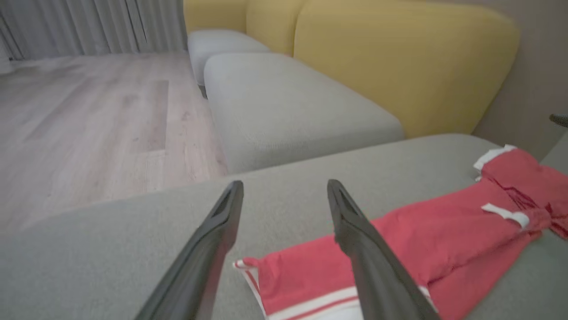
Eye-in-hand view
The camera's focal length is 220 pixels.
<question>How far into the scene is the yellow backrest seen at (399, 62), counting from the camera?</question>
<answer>It's roughly 0.753 metres from the lens.</answer>
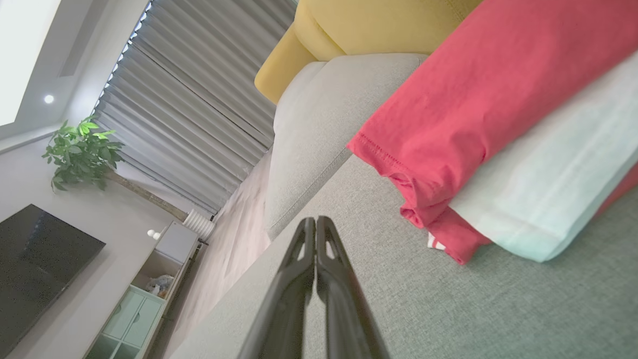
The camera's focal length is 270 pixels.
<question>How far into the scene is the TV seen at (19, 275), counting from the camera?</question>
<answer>It's roughly 1.762 metres from the lens.</answer>
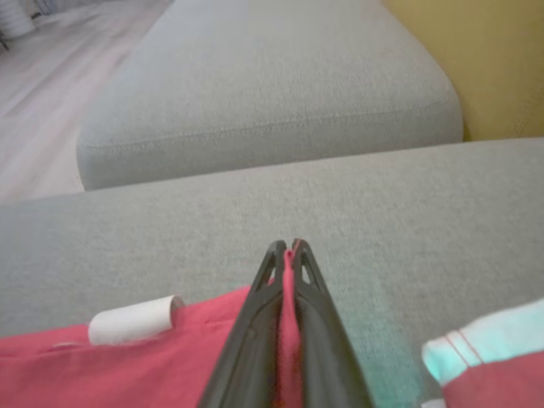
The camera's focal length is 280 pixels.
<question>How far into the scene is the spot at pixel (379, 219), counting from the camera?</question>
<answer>It's roughly 0.180 metres from the lens.</answer>
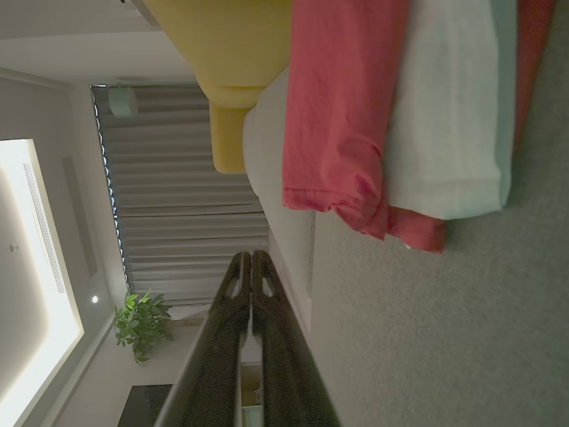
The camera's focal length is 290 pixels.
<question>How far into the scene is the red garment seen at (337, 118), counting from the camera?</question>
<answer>It's roughly 0.173 metres from the lens.</answer>
